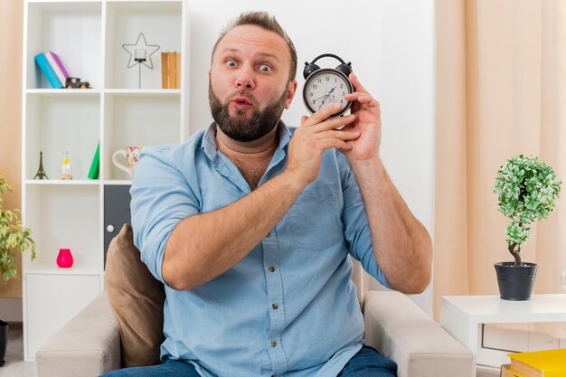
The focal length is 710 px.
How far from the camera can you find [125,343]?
177 cm

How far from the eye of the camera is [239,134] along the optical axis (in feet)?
5.85

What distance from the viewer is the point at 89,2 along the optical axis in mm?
3273

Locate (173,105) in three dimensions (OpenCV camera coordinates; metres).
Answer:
(-0.54, -0.41, 3.46)

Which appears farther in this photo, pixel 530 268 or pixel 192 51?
pixel 192 51

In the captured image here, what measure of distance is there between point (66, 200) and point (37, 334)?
26.6 inches

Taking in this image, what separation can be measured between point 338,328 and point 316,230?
25 cm

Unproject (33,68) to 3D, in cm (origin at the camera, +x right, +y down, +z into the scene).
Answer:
(-117, -56, 332)

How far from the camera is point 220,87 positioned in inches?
70.5

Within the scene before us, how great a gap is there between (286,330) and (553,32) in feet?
5.63

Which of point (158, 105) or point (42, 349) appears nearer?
point (42, 349)

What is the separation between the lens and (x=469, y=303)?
1856 millimetres

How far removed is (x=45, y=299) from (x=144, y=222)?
1.78 metres

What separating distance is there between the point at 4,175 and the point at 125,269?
202 centimetres

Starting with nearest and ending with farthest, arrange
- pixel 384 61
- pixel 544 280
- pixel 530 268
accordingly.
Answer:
1. pixel 530 268
2. pixel 544 280
3. pixel 384 61

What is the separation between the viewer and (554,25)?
2693mm

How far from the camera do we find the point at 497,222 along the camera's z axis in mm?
2902

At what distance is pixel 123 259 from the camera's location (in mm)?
1800

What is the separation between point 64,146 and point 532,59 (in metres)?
2.20

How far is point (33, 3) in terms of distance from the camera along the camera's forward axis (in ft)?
10.8

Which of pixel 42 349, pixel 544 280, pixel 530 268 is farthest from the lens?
pixel 544 280

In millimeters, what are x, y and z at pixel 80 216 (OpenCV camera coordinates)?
(-1009, 139, 3521)

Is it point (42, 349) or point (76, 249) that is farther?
point (76, 249)
